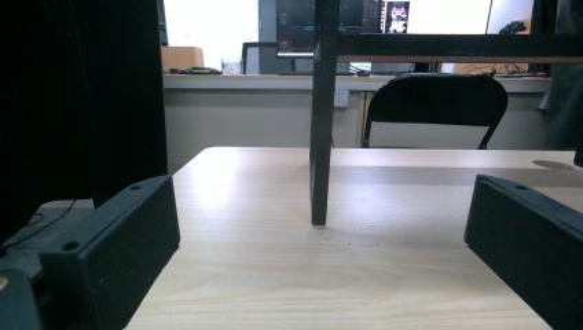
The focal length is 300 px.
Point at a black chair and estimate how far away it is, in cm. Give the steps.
Position in the image: (433, 103)
Opposite edges: (369, 109), (505, 112)
Apparent size = √((505 − 369)² + (112 − 109)²) = 136 px
Actual size ≈ 44.2 cm
Distance = focal length × actual size / apparent size = 300 × 44.2 / 136 = 97.5 cm
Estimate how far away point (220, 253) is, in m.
0.243
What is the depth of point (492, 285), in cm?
20.2
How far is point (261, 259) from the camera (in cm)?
23.6
